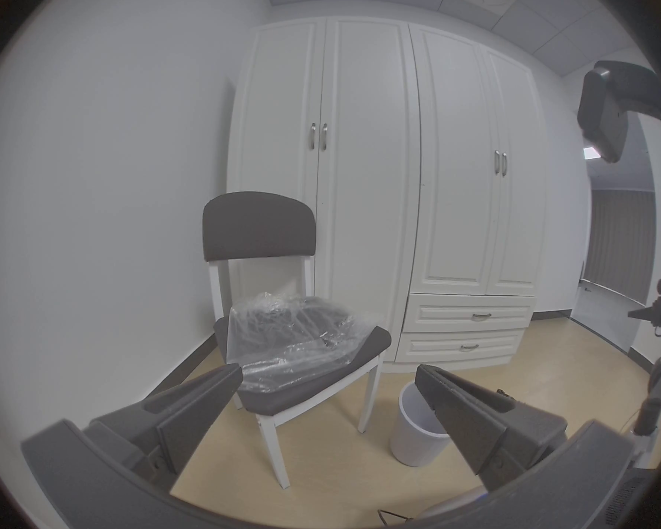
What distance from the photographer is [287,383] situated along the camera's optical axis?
0.270 m

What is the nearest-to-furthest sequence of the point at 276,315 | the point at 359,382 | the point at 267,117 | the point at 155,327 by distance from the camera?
the point at 276,315, the point at 155,327, the point at 267,117, the point at 359,382

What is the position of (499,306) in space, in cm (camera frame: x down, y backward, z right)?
(19.5, -74.3, 83.0)

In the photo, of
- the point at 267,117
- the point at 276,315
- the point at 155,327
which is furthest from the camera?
the point at 267,117

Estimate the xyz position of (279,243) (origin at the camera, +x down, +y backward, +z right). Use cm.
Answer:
(-7.1, -61.5, -16.7)

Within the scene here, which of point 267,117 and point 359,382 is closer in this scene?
point 267,117

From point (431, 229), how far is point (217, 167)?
3.796ft

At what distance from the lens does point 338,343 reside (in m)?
0.382

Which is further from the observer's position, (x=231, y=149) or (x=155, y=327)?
(x=231, y=149)

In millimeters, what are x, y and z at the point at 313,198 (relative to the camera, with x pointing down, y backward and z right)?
(-256, -725, -64)

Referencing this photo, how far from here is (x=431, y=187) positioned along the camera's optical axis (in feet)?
2.238

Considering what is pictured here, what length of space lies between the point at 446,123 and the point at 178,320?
1.442m

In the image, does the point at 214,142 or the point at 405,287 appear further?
the point at 214,142

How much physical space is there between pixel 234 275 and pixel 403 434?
0.876m

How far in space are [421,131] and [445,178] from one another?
210 mm

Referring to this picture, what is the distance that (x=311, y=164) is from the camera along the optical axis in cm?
69.8

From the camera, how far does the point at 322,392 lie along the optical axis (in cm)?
34.0

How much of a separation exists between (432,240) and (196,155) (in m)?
1.160

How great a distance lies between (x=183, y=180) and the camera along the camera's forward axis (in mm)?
697

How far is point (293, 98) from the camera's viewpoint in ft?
2.109

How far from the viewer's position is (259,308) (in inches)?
20.31

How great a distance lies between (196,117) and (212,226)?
74.5 cm

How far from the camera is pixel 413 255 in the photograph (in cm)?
74.2
